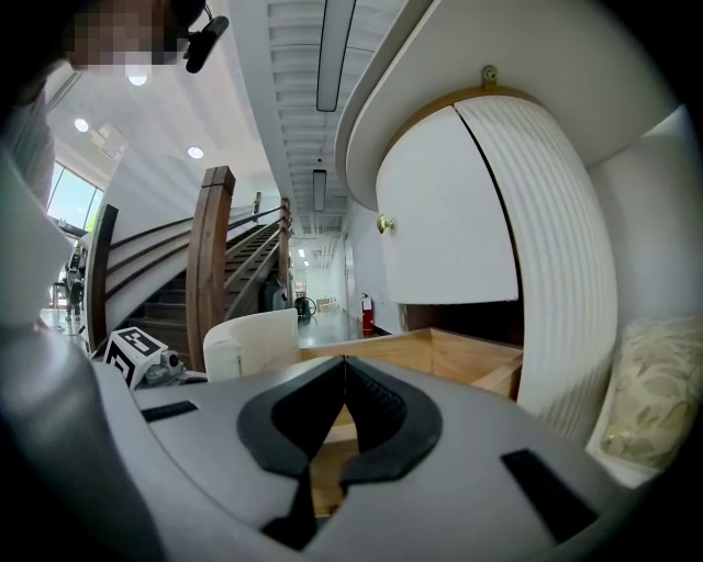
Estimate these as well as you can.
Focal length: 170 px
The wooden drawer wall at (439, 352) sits 29.4 cm from the camera.
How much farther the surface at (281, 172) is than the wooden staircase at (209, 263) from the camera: 171.1 cm.
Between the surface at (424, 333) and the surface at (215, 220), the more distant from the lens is the surface at (215, 220).
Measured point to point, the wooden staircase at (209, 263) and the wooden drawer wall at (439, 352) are 101.2 cm apart.
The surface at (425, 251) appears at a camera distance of 17.1 cm.
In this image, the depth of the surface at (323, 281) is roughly 387.6 cm.
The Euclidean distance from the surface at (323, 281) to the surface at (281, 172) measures 241.6 cm.
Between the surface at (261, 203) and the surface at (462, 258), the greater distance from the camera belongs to the surface at (261, 203).
